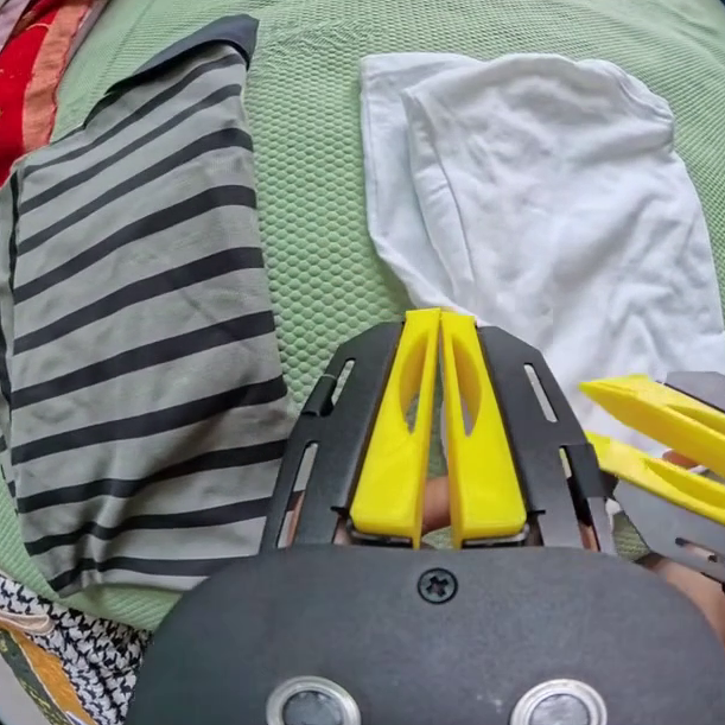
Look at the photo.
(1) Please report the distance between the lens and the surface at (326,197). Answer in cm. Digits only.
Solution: 20.0
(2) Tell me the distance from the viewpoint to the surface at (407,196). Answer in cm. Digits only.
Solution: 19.9
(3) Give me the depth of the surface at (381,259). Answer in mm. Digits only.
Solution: 200
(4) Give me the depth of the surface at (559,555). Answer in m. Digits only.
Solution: 0.047
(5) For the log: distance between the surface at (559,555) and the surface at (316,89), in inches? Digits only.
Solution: 11.9
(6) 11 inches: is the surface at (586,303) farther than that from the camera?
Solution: no
